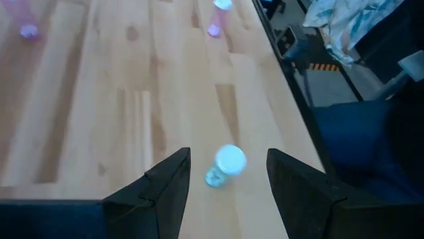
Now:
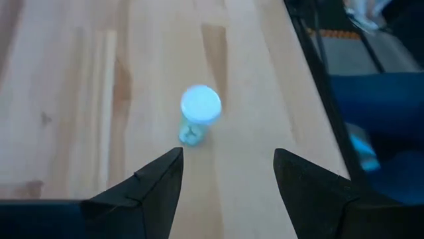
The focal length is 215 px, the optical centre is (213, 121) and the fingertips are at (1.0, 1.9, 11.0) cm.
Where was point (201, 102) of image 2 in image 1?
[232, 158]
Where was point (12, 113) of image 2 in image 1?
[77, 163]
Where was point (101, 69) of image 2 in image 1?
[141, 124]
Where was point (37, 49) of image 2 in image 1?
[91, 109]
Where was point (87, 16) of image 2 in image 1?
[126, 79]
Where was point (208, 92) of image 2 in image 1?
[236, 150]
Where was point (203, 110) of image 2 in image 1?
[233, 164]
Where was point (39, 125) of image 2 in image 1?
[97, 172]
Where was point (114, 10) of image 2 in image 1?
[147, 73]
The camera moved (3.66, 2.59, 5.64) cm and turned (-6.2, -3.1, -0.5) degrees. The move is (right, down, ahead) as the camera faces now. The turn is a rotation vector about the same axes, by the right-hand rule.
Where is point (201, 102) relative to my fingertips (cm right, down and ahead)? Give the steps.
In image 1: (232, 158)
Lens distortion: small
Without the rotation = (232, 158) rotated by (6.2, 3.1, 0.5) degrees = (243, 135)
Parallax in x = 243 - 201 = 42 px
Pixels from centre = 243 - 213 = 30 px
Depth = (focal length * move right - pixels from centre * move ahead) / parallax = (215 * 3.66 - 30 * 5.64) / 42 = (786.9 - 169.2) / 42 = 617.7 / 42 = 14.7 cm
Right of the camera = (x - centre x) * depth / focal length = (201 - 213) * 14.7 / 215 = -0.8 cm
Down from the camera = (y - centre y) * depth / focal length = (102 - 121) * 14.7 / 215 = -1.3 cm
Offset = (right, down, depth) - fingertips = (-0.8, -1.3, 14.7) - (1.0, 1.9, 11.0) = (-1.8, -3.2, 3.7) cm
Would the fingertips close on that exact spot? no
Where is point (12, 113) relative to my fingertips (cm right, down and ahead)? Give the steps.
In image 1: (77, 163)
Lens distortion: small
Without the rotation = (77, 163) rotated by (6.2, 3.1, 0.5) degrees = (94, 137)
Parallax in x = 94 - 12 = 82 px
Pixels from centre = 94 - 213 = -119 px
Depth = (focal length * move right - pixels from centre * move ahead) / parallax = (215 * 3.66 - (-119) * 5.64) / 82 = (786.9 - (-671.16)) / 82 = 1458.06 / 82 = 17.8 cm
Right of the camera ~ -16.8 cm
Down from the camera ~ -0.7 cm
Offset = (right, down, depth) - fingertips = (-16.8, -0.7, 17.8) - (1.0, 1.9, 11.0) = (-17.8, -2.6, 6.8) cm
Would the fingertips close on that exact spot? no
